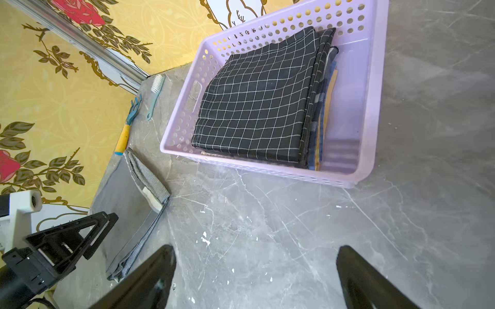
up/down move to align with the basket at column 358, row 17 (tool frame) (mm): up by 145
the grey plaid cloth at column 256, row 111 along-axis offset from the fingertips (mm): 216
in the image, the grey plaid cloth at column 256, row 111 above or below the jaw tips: above
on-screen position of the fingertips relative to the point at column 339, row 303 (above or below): above
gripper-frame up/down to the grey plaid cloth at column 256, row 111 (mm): up by 22
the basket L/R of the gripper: right
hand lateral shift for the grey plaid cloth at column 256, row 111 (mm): right by 7
